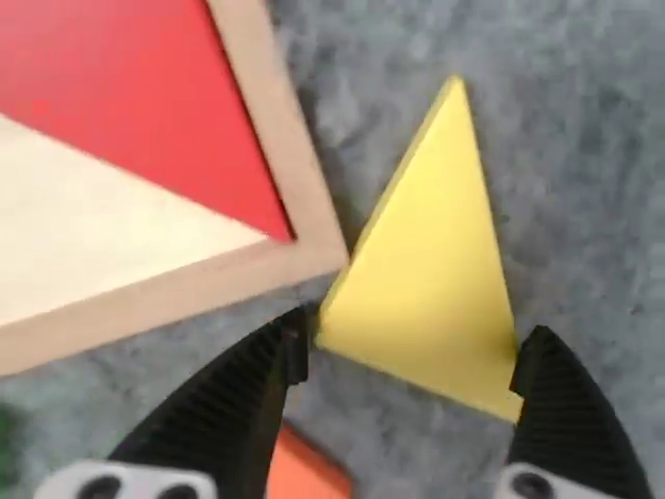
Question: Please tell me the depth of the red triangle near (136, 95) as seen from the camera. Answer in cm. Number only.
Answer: 8.8

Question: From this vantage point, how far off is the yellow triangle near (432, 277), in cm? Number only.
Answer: 11.0

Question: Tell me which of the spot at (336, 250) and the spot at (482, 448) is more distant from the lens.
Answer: spot at (482, 448)

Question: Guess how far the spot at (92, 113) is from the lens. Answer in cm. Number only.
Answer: 8.9

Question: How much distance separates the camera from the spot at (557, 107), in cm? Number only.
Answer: 10.5

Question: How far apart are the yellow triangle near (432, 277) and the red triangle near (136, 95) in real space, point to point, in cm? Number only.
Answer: 7.3

